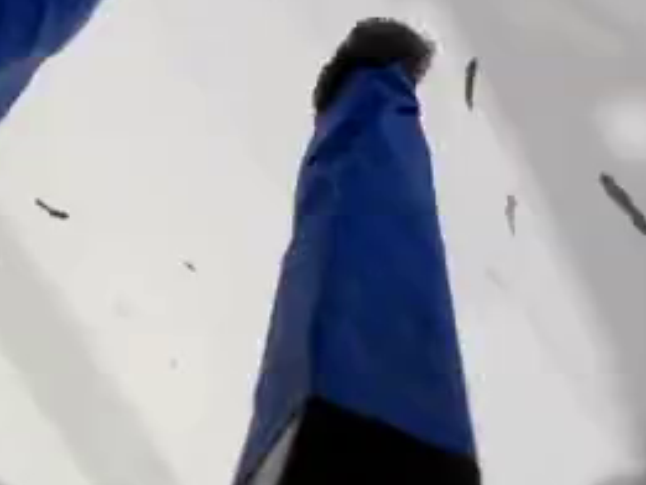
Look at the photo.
**Depth check: which is nearer the camera, the spot at pixel (6, 189) or the spot at pixel (607, 169)?
1: the spot at pixel (6, 189)
2: the spot at pixel (607, 169)**
2

**Depth check: which is nearer the camera, the spot at pixel (558, 45) or the spot at pixel (172, 144)?
1: the spot at pixel (172, 144)
2: the spot at pixel (558, 45)**
2

**How far does the camera sit from the spot at pixel (75, 270)?
1: 13.3 inches
2: 7.3 inches**
1

**Range to the spot at pixel (23, 226)?
1: 13.4 inches
2: 23.0 inches**
1

**how far away is the spot at pixel (120, 102) from the camera in this shot
1: 51.2 inches
2: 24.8 inches
3: 12.0 inches
4: 5.8 inches**
3

